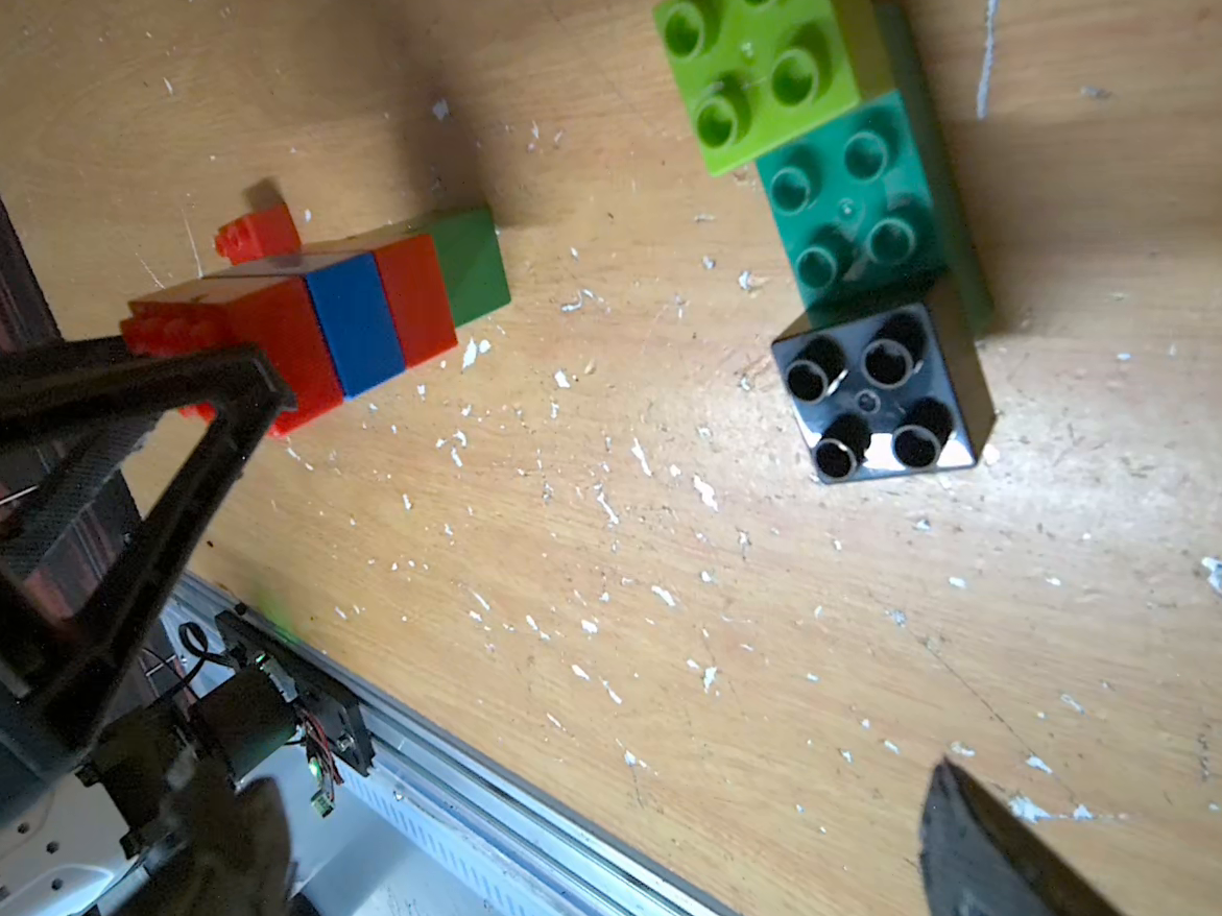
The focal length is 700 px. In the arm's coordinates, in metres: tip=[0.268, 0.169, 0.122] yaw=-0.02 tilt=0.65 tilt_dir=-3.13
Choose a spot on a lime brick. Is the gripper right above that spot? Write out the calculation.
Lime brick: at (767, 31)
Where the gripper would land: (875, 444)
Offset right in the image ≈ -0.021 m
Offset up in the image ≈ 0.088 m
Image right, in the arm's axes = (cos(yaw), sin(yaw)) = (cos(-0.02), sin(-0.02)) = (1.000, -0.020)
Image up, in the arm's axes = (-sin(yaw), cos(yaw)) = (0.020, 1.000)
Move = offset right × image right + offset up × image up = -0.021 × (1.000, -0.020) + 0.088 × (0.020, 1.000) = (-0.019, 0.088) m
Target = tip + move = (0.268, 0.169) + (-0.019, 0.088) = (0.249, 0.257) m
Distance to move = √((-0.019)² + 0.088²) = 0.090 m
Lined up (within 0.02 m)? 0.090 ≥ 0.02, so no
